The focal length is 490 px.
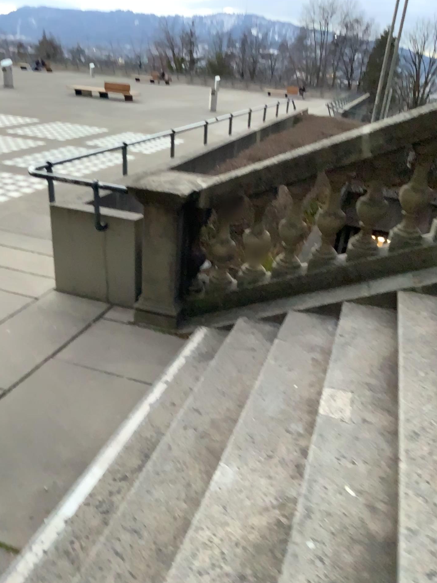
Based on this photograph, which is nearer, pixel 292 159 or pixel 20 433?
pixel 20 433

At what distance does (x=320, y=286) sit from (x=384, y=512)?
2012 mm

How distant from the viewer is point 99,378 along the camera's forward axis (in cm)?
326

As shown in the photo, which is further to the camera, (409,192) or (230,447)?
(409,192)

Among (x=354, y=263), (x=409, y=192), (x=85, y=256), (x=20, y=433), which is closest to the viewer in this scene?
(x=20, y=433)

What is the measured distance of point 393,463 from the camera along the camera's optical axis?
196cm

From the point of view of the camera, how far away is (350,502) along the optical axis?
1766mm

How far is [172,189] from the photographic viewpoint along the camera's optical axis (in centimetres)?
354

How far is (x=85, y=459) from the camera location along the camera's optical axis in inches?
102

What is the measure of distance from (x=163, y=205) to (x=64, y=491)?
198 cm

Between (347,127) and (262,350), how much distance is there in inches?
61.4

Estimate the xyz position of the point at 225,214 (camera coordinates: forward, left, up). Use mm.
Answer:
(3676, -54, 573)

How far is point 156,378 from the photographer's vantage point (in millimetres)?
3264

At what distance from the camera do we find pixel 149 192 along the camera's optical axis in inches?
140

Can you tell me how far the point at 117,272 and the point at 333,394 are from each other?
7.64 feet

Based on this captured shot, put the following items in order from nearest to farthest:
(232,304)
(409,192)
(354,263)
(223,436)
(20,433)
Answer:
(223,436) → (20,433) → (409,192) → (354,263) → (232,304)

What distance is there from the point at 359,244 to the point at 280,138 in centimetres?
93

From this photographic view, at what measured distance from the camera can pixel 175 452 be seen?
7.62ft

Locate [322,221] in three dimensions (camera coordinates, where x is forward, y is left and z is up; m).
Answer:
(3.44, -0.73, 0.49)

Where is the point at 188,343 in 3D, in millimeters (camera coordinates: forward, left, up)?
(3578, 215, -381)

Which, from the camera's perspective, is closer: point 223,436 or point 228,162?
point 223,436

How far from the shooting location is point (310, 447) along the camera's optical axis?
203 cm

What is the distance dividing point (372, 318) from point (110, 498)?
6.13ft
